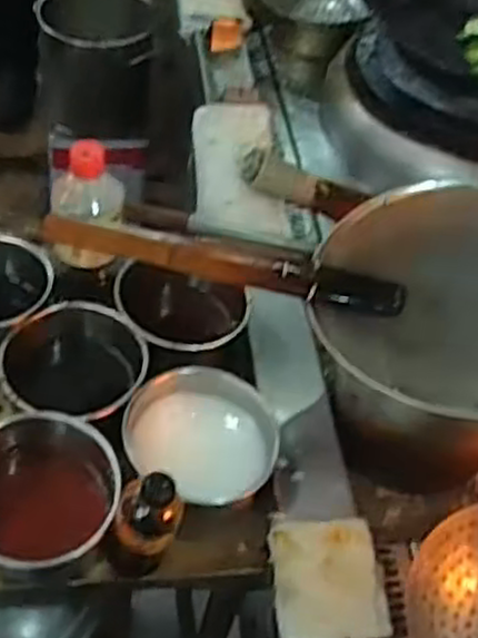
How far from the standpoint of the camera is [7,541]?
2.783 feet

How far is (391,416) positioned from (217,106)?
0.573m

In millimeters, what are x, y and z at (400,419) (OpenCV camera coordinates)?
(158, 99, 812)

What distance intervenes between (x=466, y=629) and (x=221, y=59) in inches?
35.46

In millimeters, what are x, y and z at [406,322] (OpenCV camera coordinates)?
(165, 4, 824)

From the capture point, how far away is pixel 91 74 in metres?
1.777

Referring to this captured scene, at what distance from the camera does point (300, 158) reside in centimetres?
131.3

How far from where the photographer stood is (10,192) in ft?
7.347

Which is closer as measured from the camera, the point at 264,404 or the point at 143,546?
the point at 143,546

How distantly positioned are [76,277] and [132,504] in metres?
0.313

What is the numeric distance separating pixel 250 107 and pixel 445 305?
0.523 metres

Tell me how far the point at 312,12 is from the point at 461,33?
30.6cm

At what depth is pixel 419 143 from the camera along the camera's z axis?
1.202 meters

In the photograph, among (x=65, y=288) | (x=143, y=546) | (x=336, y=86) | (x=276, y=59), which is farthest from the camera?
(x=276, y=59)

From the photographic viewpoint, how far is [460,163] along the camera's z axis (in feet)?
3.861

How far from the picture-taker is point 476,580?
0.808 metres

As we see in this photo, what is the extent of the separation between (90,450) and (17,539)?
180 millimetres

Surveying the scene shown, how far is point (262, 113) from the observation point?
3.956 ft

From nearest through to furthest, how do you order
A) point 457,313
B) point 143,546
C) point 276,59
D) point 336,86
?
point 143,546, point 457,313, point 336,86, point 276,59

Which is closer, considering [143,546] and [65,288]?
[143,546]

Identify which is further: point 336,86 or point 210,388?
point 336,86

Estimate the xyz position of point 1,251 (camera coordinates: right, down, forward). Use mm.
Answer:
(-274, -78, 906)

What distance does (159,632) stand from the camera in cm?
134.4
